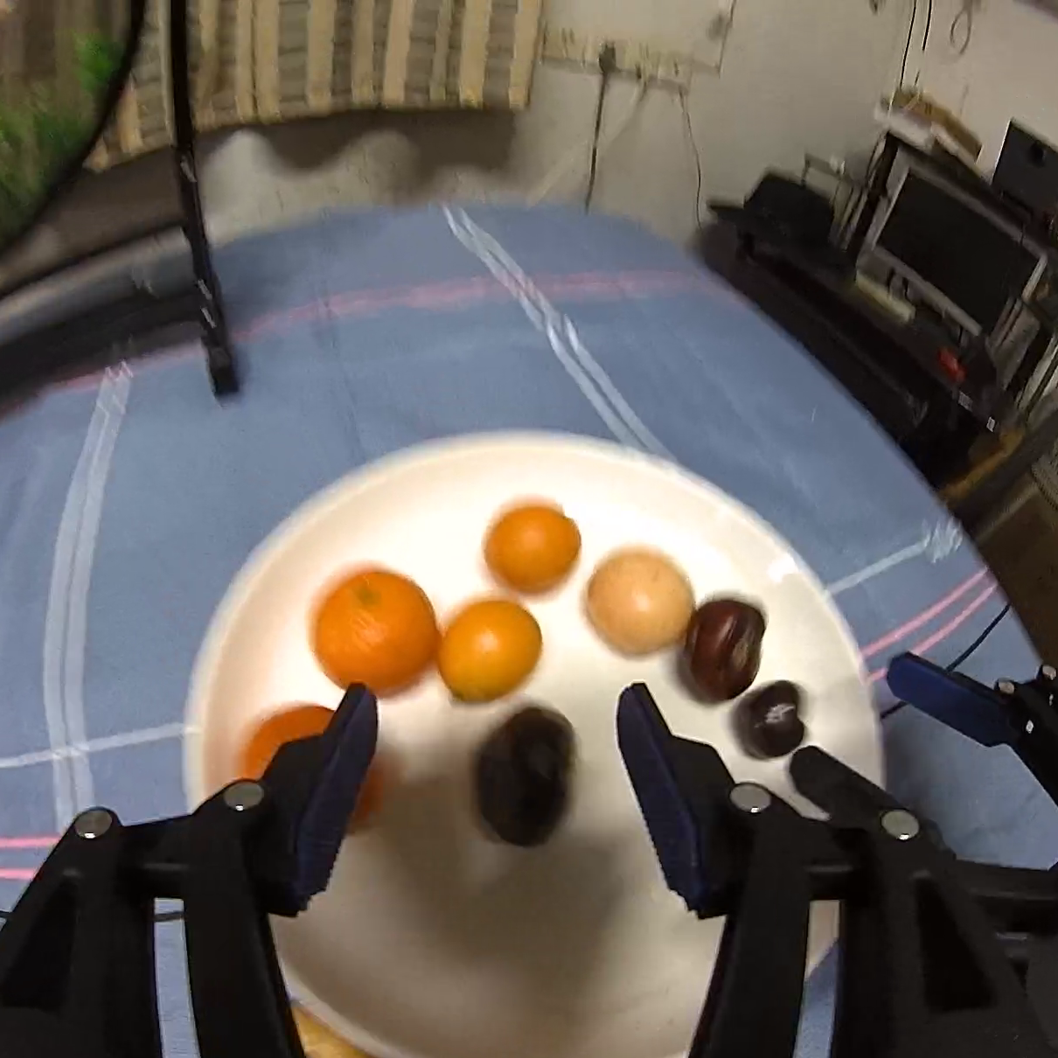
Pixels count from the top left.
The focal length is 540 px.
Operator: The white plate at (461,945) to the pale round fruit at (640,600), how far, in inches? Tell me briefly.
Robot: The white plate at (461,945) and the pale round fruit at (640,600) are 5.5 inches apart.
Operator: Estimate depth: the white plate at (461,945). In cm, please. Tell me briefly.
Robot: The white plate at (461,945) sits 14.1 centimeters from the camera.
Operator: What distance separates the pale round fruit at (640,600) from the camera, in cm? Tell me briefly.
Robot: In this image, the depth of the pale round fruit at (640,600) is roughly 19.8 centimeters.
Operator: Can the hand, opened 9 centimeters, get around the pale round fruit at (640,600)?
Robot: yes
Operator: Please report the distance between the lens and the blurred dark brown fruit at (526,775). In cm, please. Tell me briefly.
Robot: The camera sees the blurred dark brown fruit at (526,775) at a depth of 14.2 centimeters.
